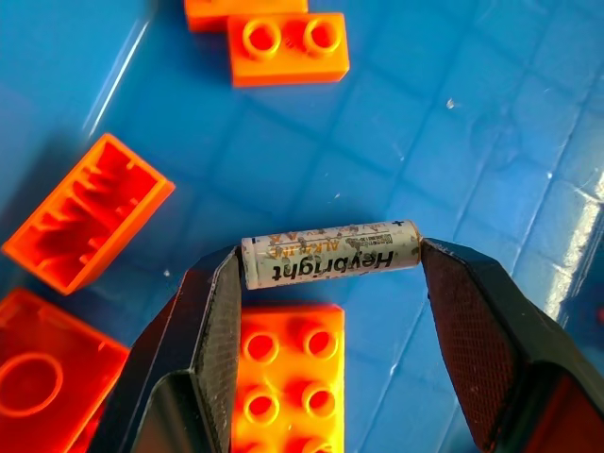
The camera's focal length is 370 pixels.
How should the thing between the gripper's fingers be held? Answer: Gently but firmly, without crushing or puncturing it.
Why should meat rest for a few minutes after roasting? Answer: Resting helps the meat keep more of its juices when it's cut.
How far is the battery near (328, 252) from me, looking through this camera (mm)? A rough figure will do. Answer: 102 mm
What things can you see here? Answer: A battery, toy bricks, gripper fingers and a blue surface.
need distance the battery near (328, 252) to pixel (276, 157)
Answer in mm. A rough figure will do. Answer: 32 mm
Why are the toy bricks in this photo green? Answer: The toy bricks aren't green; they're orange and red.
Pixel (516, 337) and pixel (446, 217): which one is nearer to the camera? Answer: pixel (516, 337)
